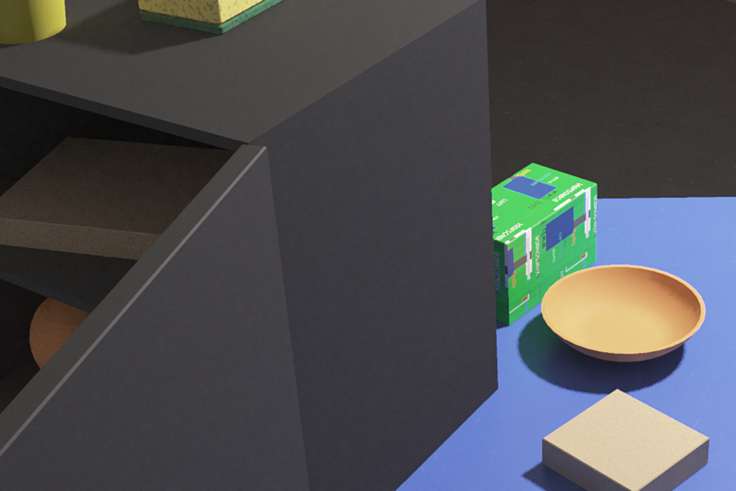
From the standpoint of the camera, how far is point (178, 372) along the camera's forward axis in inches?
24.80

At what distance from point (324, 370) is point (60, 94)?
8.73 inches

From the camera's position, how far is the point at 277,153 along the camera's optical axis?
726 mm

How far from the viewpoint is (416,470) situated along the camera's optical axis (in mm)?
940

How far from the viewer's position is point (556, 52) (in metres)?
3.270

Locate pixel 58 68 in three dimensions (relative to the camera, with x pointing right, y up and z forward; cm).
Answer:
(-18.3, 10.4, 81.0)

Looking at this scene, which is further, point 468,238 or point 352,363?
point 468,238

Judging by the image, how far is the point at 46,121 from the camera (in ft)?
3.376

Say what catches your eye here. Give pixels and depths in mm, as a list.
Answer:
- box (540, 235): 1076 mm

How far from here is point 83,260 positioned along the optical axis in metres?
0.910

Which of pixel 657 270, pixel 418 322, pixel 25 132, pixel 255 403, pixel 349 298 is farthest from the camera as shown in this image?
pixel 657 270

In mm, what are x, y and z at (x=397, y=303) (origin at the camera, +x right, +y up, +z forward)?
(19, -36, 865)

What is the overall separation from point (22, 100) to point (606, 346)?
18.59 inches

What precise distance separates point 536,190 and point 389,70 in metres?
0.350

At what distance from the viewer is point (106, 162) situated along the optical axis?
985 mm

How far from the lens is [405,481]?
931 millimetres

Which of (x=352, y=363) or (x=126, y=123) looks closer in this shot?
(x=352, y=363)

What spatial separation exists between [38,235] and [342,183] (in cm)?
25.0
